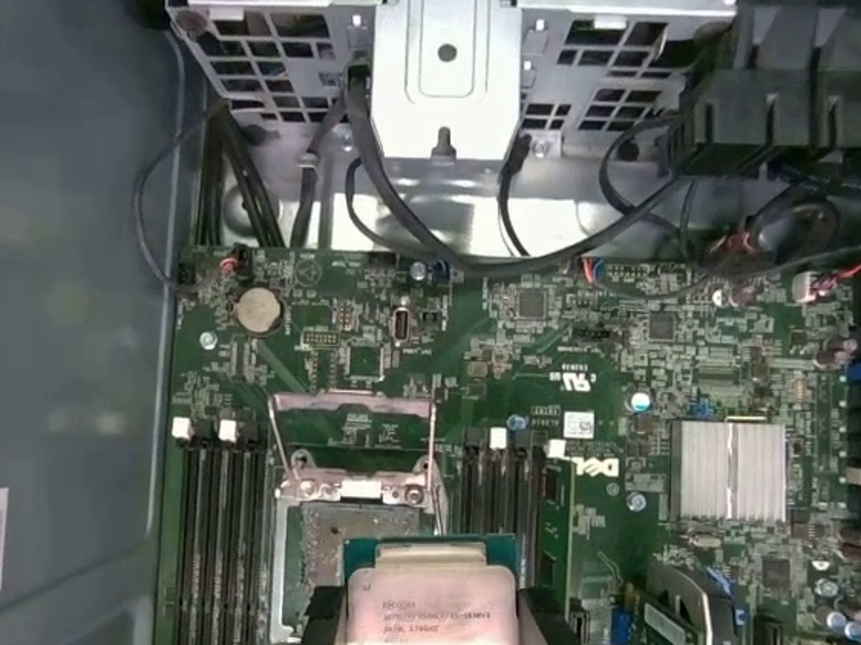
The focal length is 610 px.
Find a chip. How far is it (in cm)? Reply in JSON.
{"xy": [662, 320], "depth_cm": 27.0}
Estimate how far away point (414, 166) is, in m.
0.203
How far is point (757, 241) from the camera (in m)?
0.262
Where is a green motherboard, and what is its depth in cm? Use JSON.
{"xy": [552, 397], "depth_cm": 27.0}
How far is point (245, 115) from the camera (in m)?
0.282
